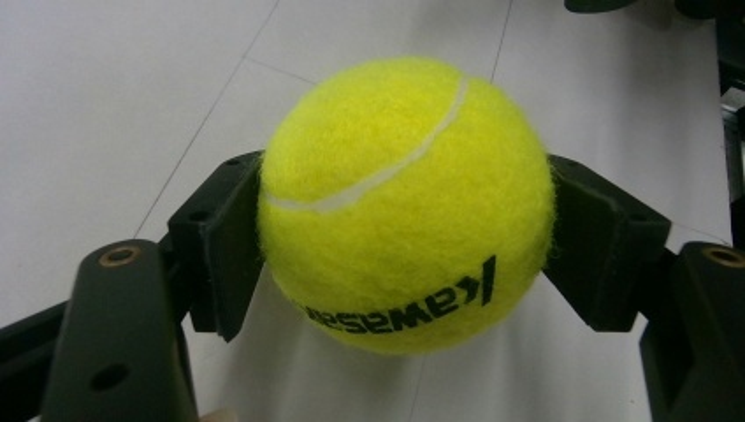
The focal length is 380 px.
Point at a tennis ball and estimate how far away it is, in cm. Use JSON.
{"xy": [406, 194], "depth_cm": 5.8}
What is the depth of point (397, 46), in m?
0.16
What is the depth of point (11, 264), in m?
0.10
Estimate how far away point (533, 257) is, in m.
0.07
